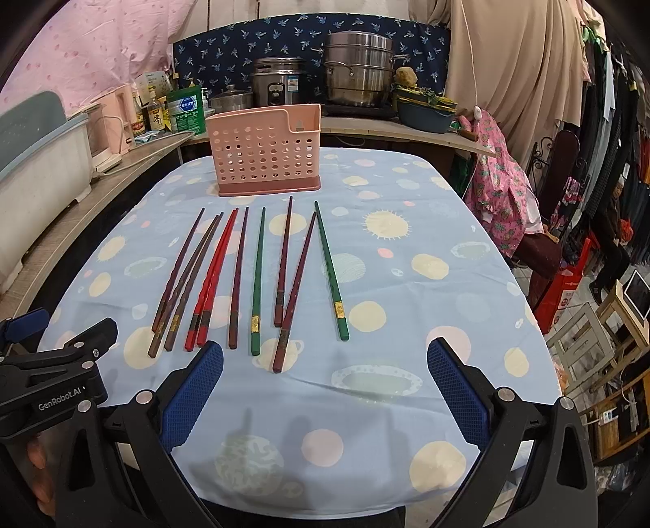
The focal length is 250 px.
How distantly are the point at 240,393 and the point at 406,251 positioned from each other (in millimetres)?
243

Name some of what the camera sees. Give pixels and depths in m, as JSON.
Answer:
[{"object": "rice cooker", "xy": [278, 85], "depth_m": 0.785}, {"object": "empty pink perforated utensil holder", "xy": [266, 156], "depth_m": 0.367}]

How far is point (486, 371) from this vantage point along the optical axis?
0.185 metres

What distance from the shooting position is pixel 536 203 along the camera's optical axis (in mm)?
810

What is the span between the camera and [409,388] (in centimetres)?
18.2

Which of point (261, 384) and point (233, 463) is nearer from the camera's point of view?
point (233, 463)

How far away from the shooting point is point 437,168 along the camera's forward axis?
2.835 feet

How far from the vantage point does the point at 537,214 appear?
2.660 ft

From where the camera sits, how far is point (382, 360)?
202 mm

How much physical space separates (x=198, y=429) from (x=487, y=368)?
255 mm

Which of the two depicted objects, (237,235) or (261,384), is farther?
(237,235)

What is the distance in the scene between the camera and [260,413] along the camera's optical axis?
167 millimetres

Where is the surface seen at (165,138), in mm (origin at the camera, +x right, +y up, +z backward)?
(-526, 438, -611)

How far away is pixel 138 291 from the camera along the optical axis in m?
0.250

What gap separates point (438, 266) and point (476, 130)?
99.1cm

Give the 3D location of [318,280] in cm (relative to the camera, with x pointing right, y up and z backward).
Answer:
(-0.8, -0.8, -26.9)

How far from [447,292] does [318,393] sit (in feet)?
0.571
